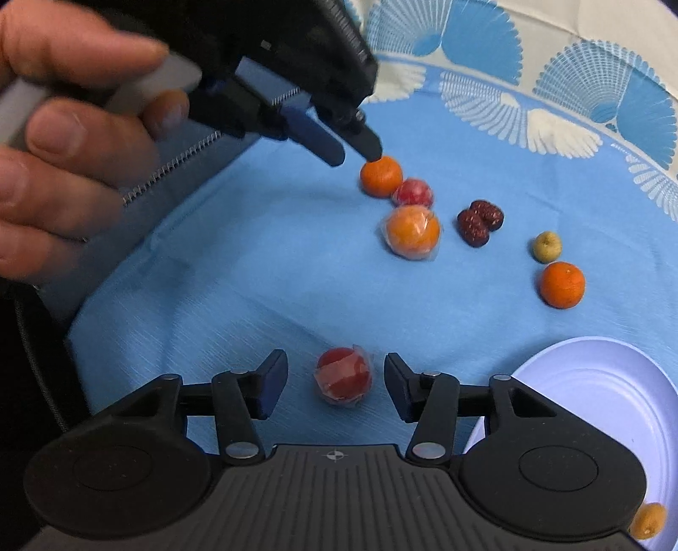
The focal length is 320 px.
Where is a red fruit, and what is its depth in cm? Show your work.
Location: (413, 192)
Opposite edges: (395, 191), (433, 194)
Apparent size = √((433 − 395)² + (194 − 191)²) = 38 px
True size ≈ 3.2 cm
Depth = focal length × true size ÷ apparent size = 320 × 3.2 ÷ 38 = 26.9 cm
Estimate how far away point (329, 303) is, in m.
0.22
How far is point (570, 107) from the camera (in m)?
0.33
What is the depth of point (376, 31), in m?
0.40
